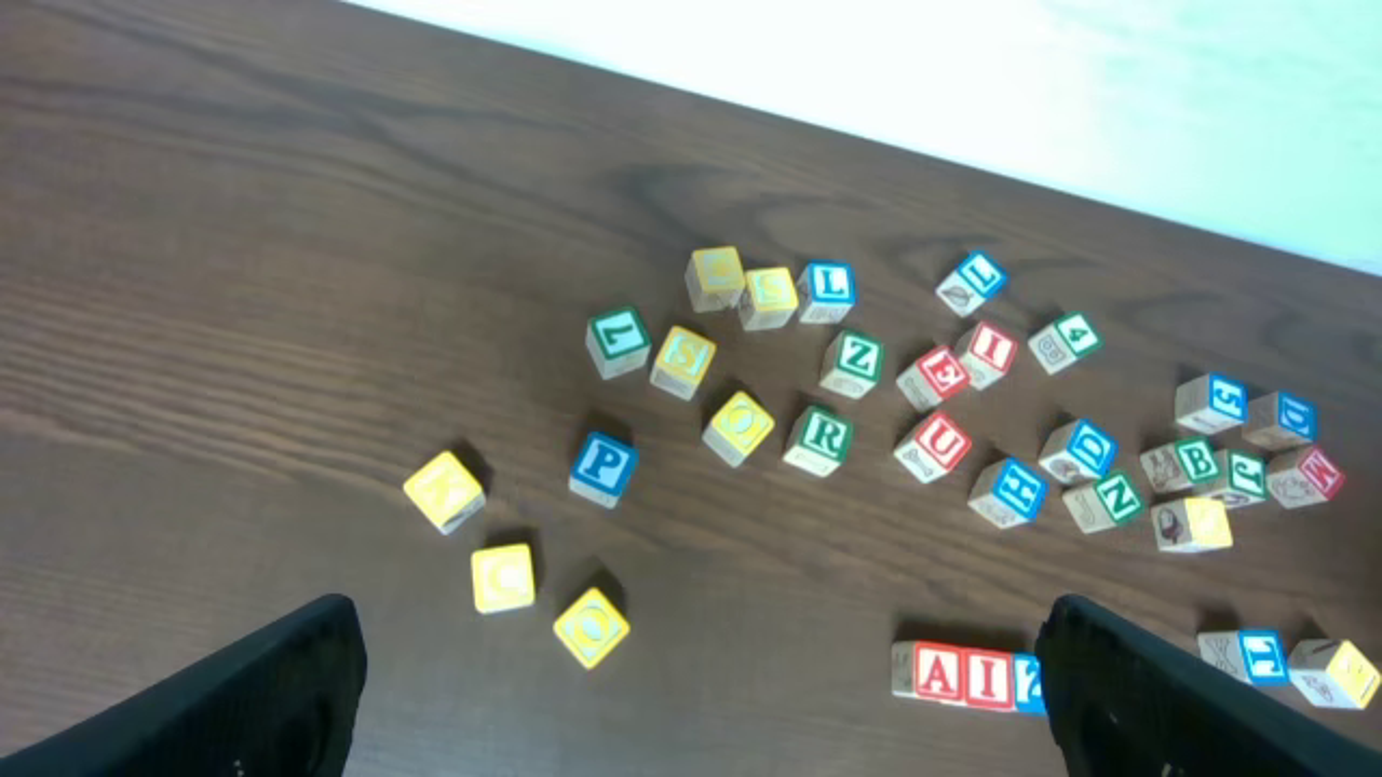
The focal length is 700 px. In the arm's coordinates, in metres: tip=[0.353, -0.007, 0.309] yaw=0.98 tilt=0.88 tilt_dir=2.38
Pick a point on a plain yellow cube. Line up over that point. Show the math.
Plain yellow cube: at (592, 626)
Going straight down, the gripper lands at: (572, 674)
Offset right in the picture ≈ 0.007 m
Offset up in the picture ≈ 0.022 m
Picture right, in the arm's axes = (cos(yaw), sin(yaw)) = (cos(0.98), sin(0.98)) = (0.557, 0.830)
Picture up, in the arm's axes = (-sin(yaw), cos(yaw)) = (-0.830, 0.557)
Move = offset right × picture right + offset up × picture up = 0.007 × (0.557, 0.830) + 0.022 × (-0.830, 0.557) = (-0.014, 0.018) m
Goal = tip + move = (0.353, -0.007) + (-0.014, 0.018) = (0.339, 0.011) m
Length of the move = √((-0.014)² + 0.018²) = 0.023 m
Lined up already (within 0.02 m)? 0.023 ≥ 0.02, so no
